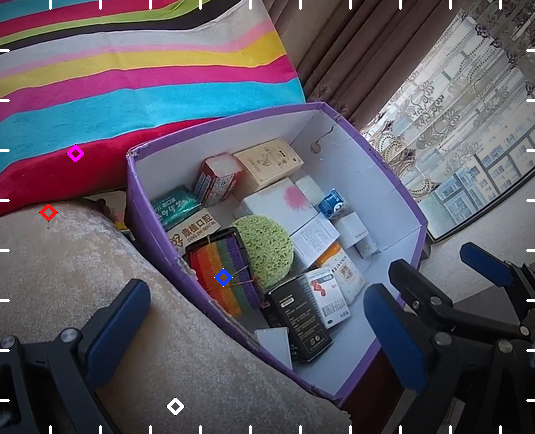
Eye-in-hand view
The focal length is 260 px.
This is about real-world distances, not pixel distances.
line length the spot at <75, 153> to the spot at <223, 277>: 16.4 centimeters
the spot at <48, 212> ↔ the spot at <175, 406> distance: 13.7 centimeters
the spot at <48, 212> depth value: 12.0 centimeters
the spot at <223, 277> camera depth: 22.7 centimeters
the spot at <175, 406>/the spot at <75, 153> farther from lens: the spot at <75, 153>
